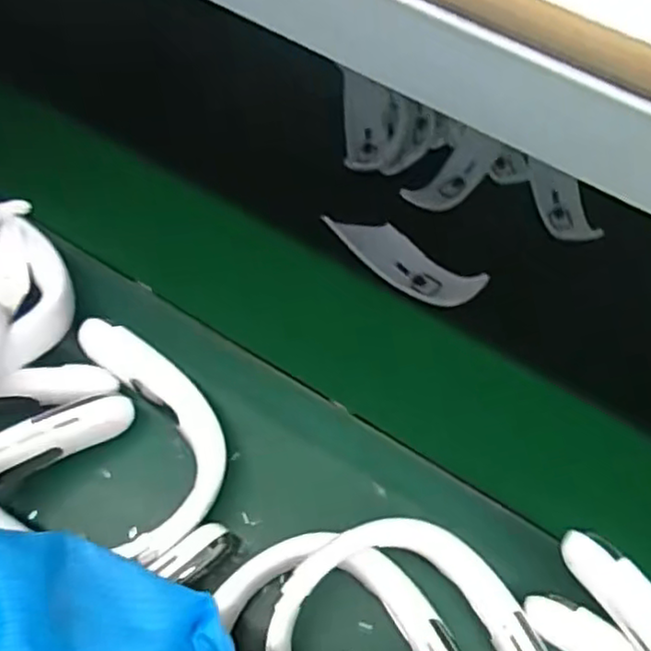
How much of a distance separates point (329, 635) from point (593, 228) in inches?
18.55

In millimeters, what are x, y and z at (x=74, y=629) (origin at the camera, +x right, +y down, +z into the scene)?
(-118, 144, 319)

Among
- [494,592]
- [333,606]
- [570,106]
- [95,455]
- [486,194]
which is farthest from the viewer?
[486,194]

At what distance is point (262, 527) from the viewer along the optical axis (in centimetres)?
59.6

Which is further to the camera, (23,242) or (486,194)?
(486,194)

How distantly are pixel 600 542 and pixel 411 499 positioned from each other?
18.7 centimetres

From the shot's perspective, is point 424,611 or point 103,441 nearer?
point 424,611

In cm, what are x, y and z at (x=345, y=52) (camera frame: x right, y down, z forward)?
(0.9, -10.8, 28.9)

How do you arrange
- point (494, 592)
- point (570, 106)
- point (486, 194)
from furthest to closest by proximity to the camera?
point (486, 194)
point (494, 592)
point (570, 106)

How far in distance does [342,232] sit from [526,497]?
0.334m

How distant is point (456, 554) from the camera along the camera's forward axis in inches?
19.97

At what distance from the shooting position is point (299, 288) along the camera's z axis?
2.610ft

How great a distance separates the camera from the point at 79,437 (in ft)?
1.995

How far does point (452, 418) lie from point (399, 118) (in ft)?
1.159

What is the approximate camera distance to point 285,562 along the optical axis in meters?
0.547

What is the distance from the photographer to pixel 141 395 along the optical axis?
2.107 feet

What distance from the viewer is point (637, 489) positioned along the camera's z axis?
0.625 meters

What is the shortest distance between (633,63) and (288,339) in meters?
0.607

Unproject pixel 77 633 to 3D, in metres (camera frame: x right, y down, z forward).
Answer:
(-0.117, 0.146, 0.319)

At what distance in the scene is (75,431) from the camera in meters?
0.604

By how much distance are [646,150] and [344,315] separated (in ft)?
1.819

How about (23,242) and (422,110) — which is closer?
(23,242)

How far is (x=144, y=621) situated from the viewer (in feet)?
1.108
